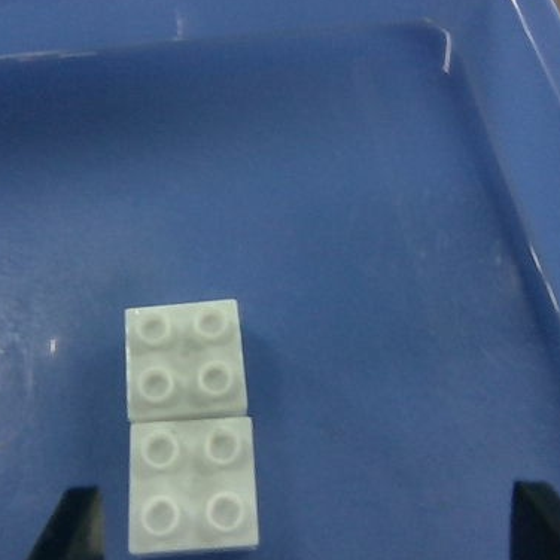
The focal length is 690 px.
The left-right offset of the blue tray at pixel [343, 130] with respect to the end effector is 21 millimeters to the right.
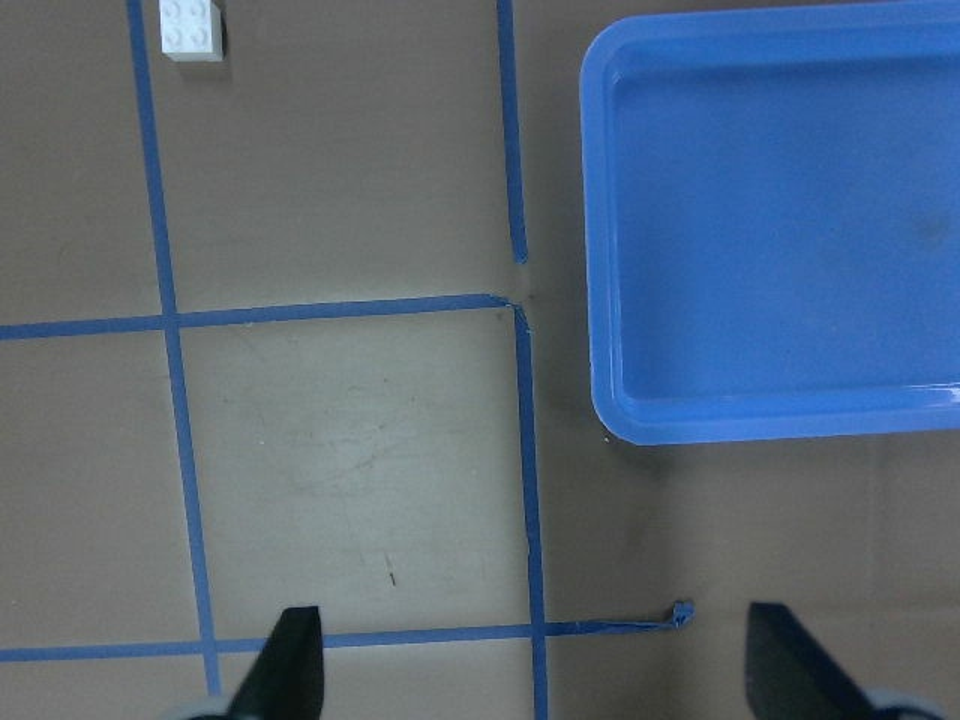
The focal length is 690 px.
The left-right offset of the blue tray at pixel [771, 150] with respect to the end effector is 178 millimeters to the right.
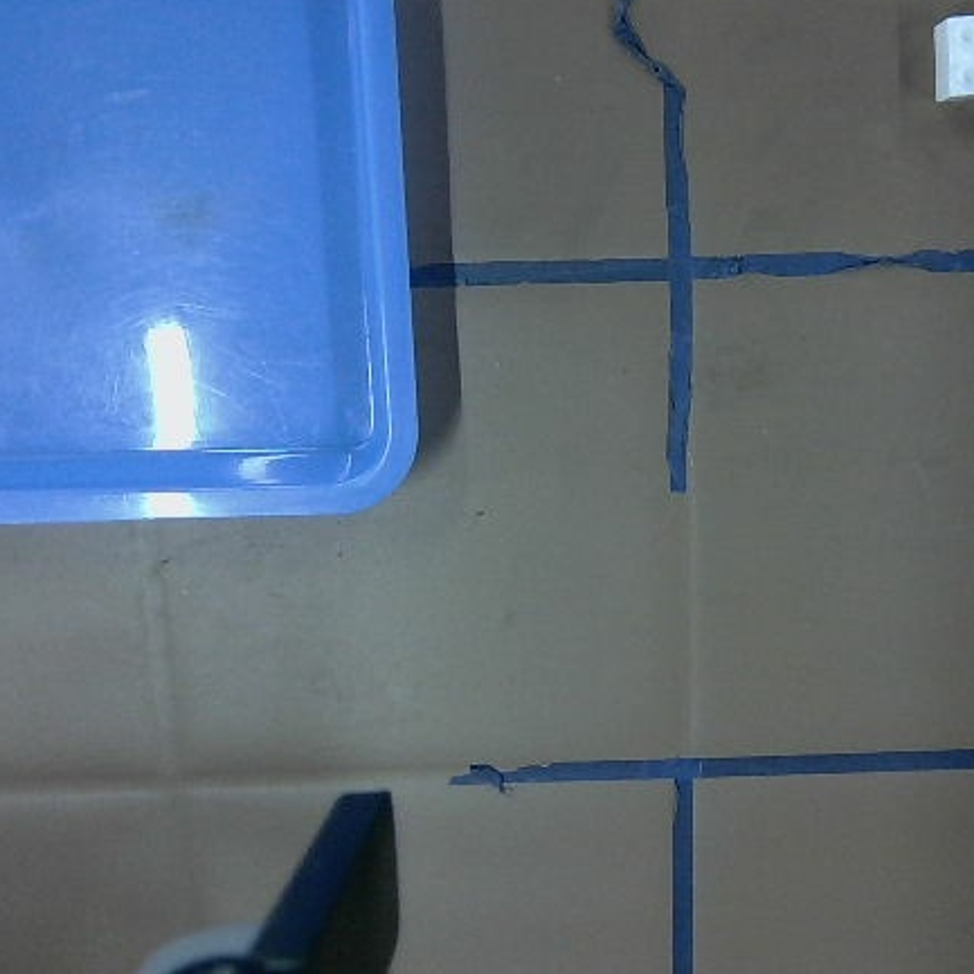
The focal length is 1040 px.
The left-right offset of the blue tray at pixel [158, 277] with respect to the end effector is 222 millimeters to the left.
